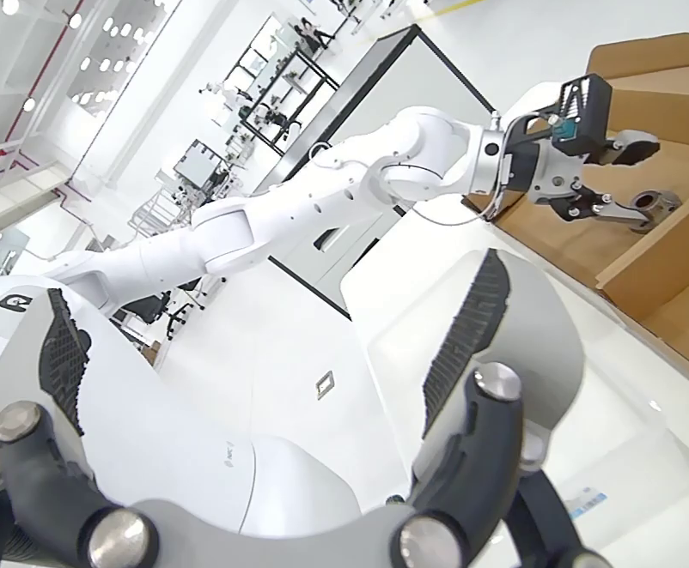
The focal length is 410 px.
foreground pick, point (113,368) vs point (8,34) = point (113,368)
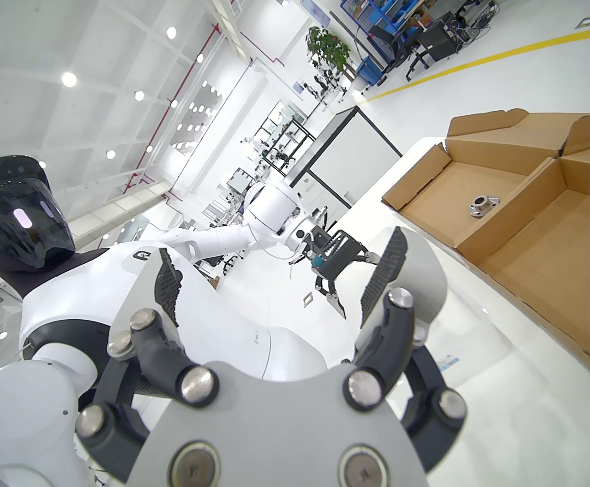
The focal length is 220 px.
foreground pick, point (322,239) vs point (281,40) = point (322,239)
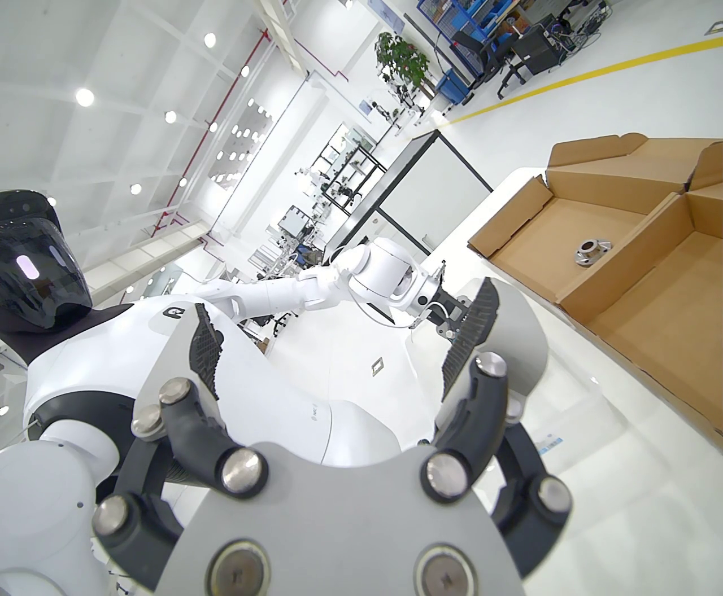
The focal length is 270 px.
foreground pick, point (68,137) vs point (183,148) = point (68,137)
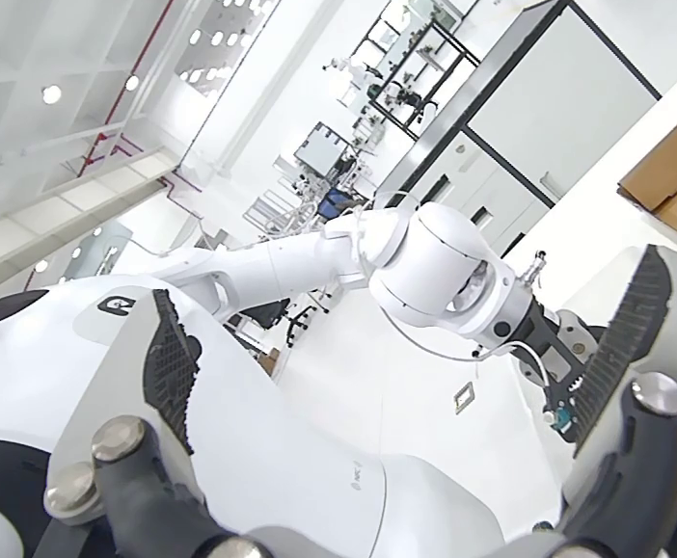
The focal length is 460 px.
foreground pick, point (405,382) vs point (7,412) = point (7,412)
